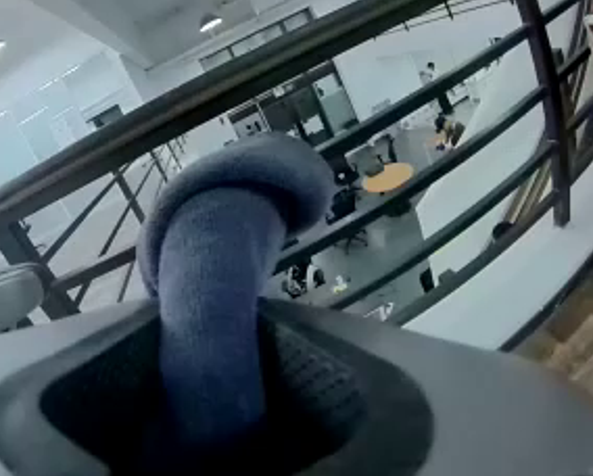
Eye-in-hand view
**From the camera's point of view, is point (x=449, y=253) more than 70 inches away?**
Yes

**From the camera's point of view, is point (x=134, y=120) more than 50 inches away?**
No

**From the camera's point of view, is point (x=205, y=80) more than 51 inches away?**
No

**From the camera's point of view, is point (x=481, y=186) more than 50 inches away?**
Yes

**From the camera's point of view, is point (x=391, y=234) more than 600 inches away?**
No

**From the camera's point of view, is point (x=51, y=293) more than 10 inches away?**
Yes

